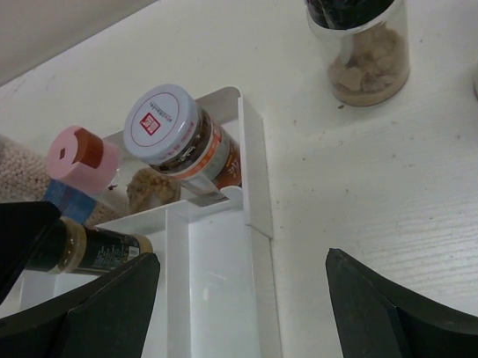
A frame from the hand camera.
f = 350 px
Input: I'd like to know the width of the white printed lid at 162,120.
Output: approximately 58 millimetres
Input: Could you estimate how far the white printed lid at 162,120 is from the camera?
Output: approximately 247 millimetres
